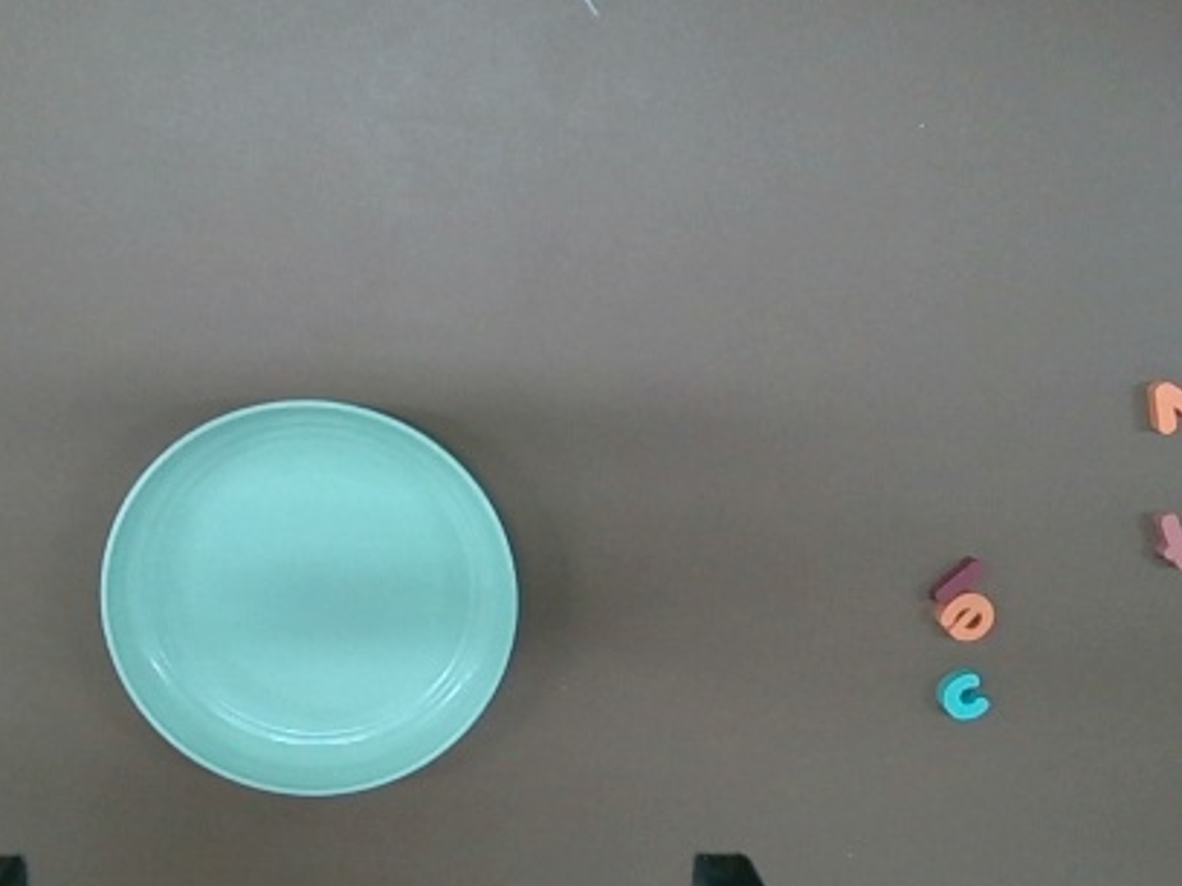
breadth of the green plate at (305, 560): 19.7 cm
